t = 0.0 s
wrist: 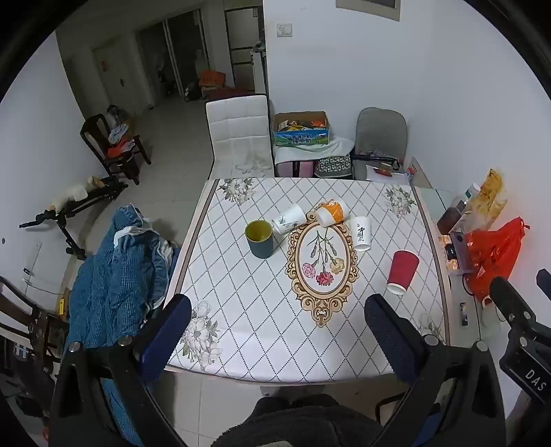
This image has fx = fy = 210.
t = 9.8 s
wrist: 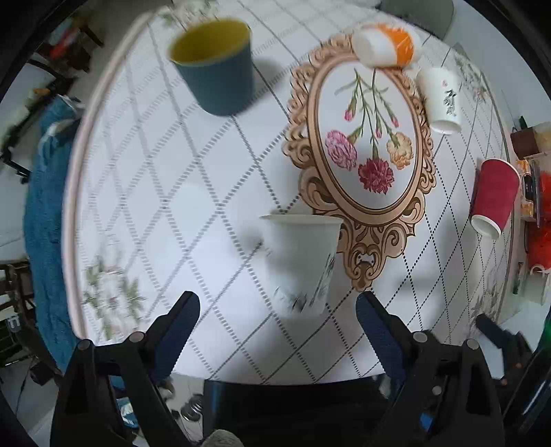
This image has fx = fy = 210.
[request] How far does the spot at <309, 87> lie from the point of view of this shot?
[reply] Approximately 21.8 centimeters
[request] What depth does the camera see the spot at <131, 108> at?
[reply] Approximately 20.7 centimeters
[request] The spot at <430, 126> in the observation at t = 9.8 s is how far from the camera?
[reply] Approximately 22.8 centimeters
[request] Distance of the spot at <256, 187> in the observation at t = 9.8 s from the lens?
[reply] Approximately 22.2 centimeters
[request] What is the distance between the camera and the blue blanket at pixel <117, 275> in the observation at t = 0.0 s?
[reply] Approximately 81.1 centimeters
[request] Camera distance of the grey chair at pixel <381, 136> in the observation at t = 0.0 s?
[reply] Approximately 122.0 centimeters
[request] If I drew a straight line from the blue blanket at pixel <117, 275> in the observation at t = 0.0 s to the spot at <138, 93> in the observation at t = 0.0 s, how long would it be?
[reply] Approximately 447.0 centimeters
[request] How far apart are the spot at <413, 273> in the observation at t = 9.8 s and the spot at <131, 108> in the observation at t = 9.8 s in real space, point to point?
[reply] Approximately 45.4 centimeters
